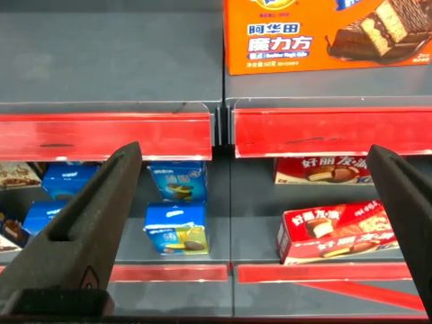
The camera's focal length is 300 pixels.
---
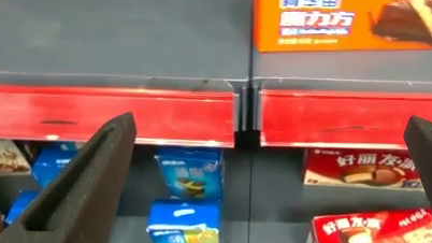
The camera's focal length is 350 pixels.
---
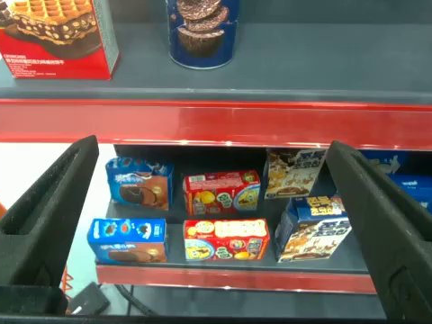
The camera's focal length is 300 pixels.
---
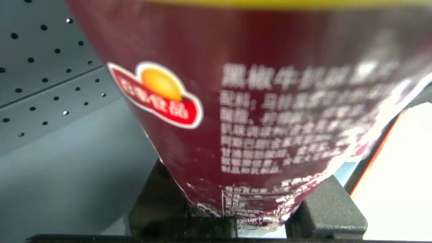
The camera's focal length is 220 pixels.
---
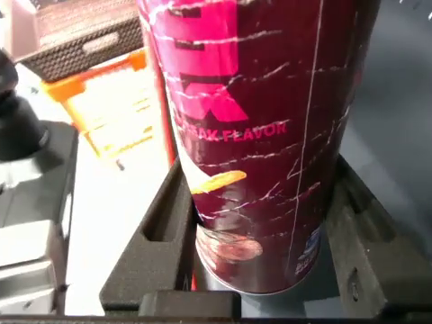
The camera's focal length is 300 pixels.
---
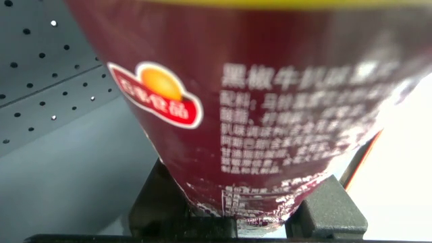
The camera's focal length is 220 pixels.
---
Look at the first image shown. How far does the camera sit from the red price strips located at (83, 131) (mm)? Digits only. 242
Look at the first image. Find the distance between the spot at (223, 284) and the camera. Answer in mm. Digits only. 577
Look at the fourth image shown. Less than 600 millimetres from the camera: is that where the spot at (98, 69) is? yep
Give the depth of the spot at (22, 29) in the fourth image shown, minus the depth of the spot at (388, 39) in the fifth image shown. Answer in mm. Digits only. -114
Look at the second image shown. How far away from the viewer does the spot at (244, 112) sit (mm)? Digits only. 252
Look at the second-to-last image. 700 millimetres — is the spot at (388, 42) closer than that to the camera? yep
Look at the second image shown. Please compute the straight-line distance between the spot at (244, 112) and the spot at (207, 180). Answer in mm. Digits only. 349
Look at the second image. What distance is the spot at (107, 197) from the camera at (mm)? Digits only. 98
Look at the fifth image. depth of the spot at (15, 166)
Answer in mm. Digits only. 432
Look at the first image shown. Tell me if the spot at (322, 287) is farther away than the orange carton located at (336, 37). yep
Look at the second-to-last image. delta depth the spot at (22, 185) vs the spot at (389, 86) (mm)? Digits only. 155
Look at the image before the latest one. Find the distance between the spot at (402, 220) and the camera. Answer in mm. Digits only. 186
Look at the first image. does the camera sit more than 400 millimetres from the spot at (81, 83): nope
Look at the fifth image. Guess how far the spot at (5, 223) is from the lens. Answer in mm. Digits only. 375
